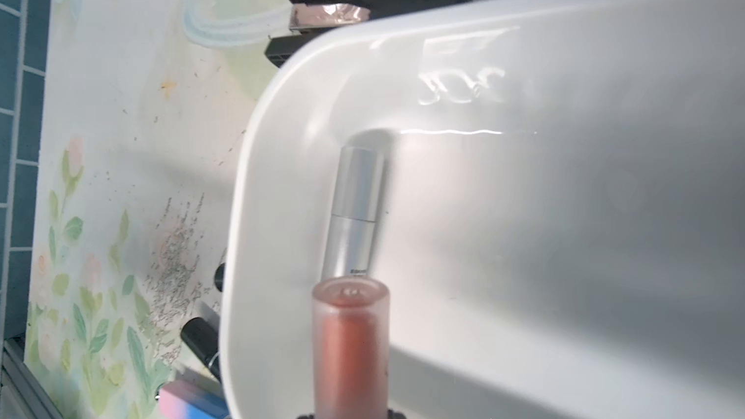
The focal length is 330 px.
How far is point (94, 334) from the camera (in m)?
0.36
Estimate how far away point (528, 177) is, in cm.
14.4
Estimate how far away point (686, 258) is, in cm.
11.9
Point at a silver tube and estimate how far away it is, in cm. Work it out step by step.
Position in the image: (357, 208)
Edge pixels: (331, 211), (377, 218)
Size in the image = √((377 − 331)² + (218 − 211)²) = 47 px
Real size ≈ 2.3 cm
Depth = focal length × real size ÷ size in the image = 330 × 2.3 ÷ 47 = 16.1 cm
